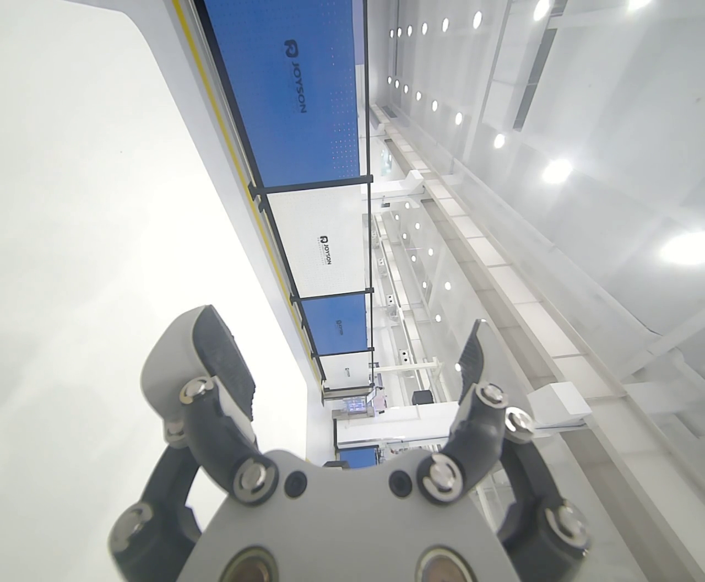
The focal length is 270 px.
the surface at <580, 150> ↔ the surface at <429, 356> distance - 3.99 meters
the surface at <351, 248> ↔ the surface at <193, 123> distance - 1.59 meters
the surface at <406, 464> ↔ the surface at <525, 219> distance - 4.93 meters
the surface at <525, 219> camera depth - 3.88 meters
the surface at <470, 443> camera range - 0.07 meters
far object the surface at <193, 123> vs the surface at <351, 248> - the surface at <351, 248>
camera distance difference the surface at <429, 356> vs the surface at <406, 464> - 5.28 meters
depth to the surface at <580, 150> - 2.97 meters
